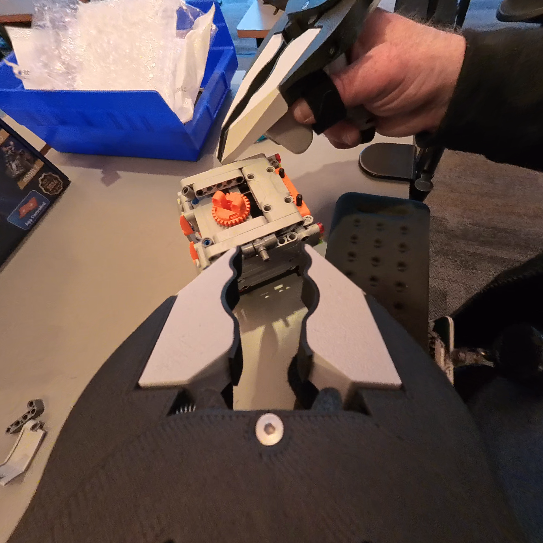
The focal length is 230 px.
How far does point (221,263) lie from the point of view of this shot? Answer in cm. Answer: Close to 11 centimeters.
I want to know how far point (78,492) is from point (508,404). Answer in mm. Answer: Roughly 208 millimeters.
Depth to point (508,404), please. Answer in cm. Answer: The depth is 14 centimeters.
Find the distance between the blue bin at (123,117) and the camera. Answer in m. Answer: The blue bin at (123,117) sits about 0.29 meters away.
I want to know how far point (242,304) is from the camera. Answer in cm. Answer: I'd say 25 centimeters.
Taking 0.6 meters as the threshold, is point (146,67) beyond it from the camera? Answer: No
